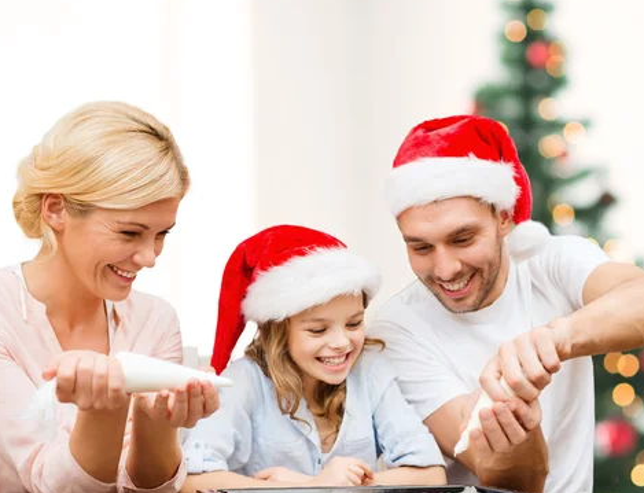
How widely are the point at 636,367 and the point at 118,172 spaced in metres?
2.03

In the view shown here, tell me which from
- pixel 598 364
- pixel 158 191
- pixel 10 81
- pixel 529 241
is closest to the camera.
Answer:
pixel 158 191

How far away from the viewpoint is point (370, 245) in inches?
177

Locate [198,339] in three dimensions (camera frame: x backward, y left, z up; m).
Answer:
(-4.07, 0.47, -0.36)

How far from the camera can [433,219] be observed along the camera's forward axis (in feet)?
6.39

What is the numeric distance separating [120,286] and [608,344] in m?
0.78

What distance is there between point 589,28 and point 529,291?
6.14ft

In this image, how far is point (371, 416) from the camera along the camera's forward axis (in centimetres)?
190

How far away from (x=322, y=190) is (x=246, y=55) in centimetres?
64

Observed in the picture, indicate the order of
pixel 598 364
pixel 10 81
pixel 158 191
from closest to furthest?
pixel 158 191
pixel 598 364
pixel 10 81

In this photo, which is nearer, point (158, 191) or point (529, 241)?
point (158, 191)

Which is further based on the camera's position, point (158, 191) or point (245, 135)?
point (245, 135)

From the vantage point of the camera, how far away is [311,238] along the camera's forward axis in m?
2.03

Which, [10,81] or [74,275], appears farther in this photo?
[10,81]

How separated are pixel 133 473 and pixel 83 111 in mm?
580

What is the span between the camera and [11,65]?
3.88m

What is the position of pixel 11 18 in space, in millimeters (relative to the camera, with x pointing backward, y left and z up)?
(-3899, 1145, 841)

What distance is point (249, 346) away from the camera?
1.99 meters

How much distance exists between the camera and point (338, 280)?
1.93 metres

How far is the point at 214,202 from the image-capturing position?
4.19 meters

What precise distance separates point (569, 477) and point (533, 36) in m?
1.92

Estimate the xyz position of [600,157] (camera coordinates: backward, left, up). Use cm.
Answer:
(-354, -92, 29)

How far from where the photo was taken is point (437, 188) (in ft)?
6.40
